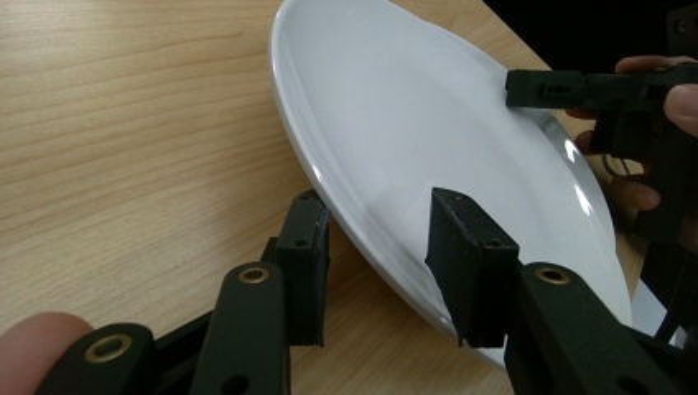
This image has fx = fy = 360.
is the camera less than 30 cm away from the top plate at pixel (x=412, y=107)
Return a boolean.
True
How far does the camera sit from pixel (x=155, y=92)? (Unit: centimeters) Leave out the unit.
15.0
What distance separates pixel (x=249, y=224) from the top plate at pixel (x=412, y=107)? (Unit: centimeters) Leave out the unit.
10.7
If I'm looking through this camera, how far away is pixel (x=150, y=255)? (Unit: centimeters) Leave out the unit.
11.7
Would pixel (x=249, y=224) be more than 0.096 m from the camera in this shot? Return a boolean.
True
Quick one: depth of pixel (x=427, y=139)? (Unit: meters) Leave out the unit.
0.188
